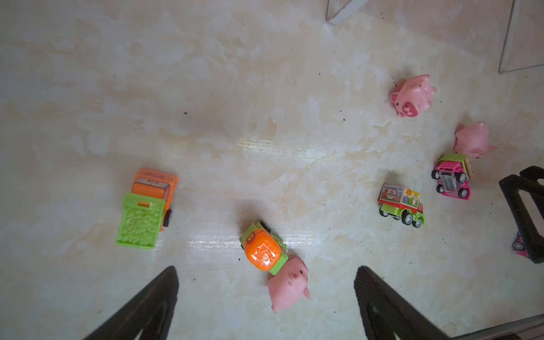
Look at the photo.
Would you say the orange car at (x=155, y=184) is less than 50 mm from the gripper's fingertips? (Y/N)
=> N.
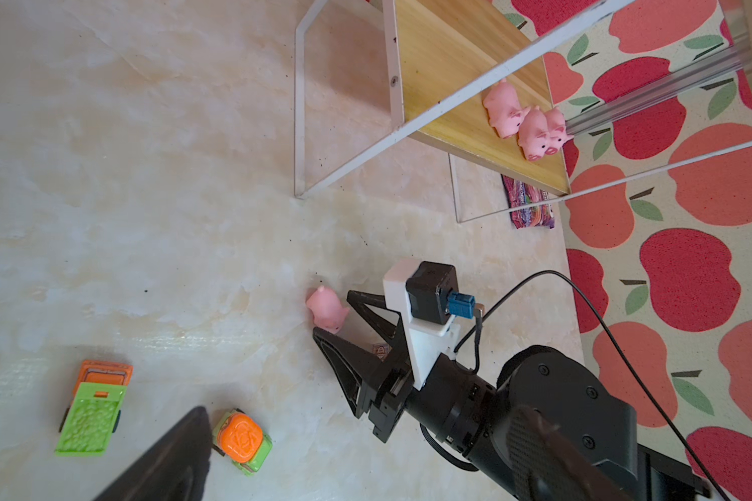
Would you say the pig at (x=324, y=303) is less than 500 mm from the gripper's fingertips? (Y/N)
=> Y.
